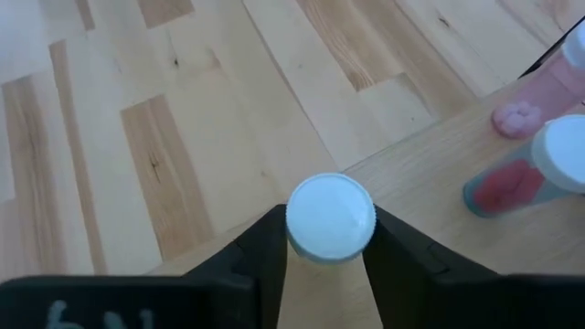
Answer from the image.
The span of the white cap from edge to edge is 2.8 cm.
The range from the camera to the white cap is 9.0 cm.
